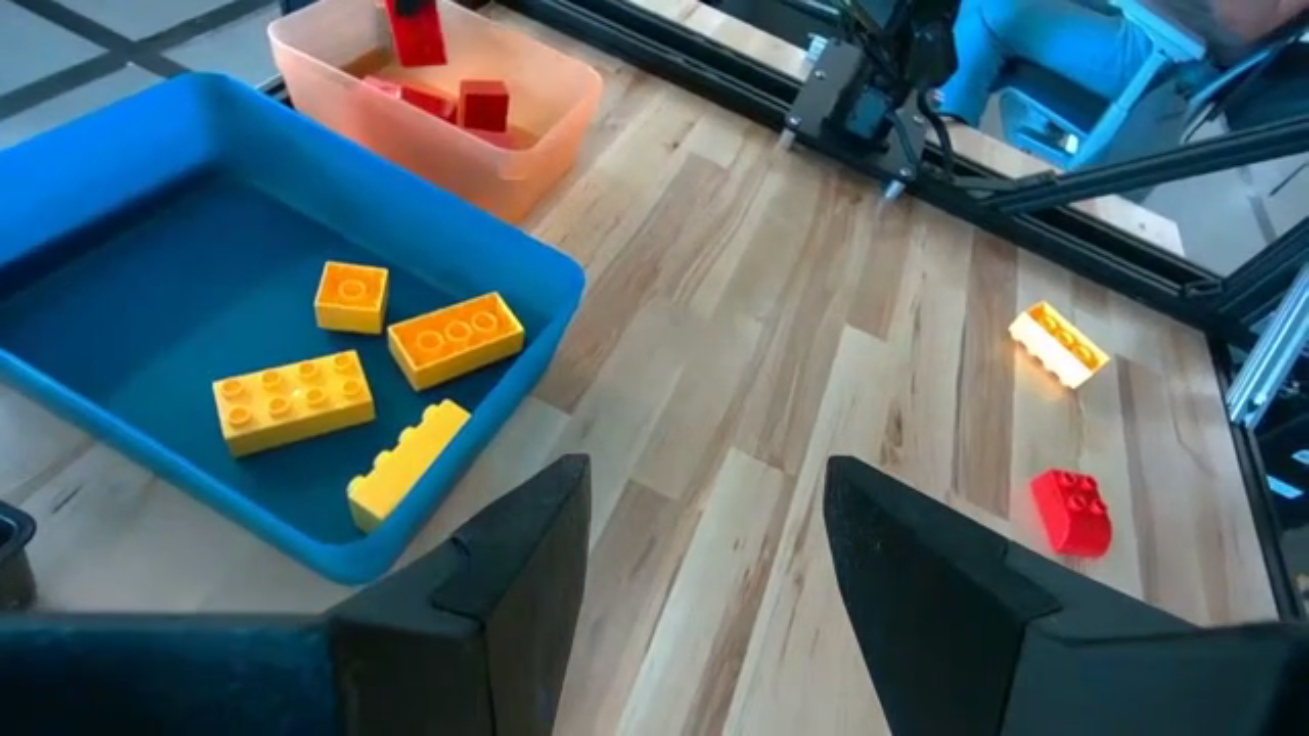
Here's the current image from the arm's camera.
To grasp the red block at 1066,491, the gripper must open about 3.6 centimeters.
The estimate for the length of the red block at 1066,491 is 5.2 centimeters.
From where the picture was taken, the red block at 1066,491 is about 40.0 centimeters away.
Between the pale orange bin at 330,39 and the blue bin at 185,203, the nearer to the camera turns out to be the blue bin.
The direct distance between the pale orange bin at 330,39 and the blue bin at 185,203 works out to 15.3 centimeters.
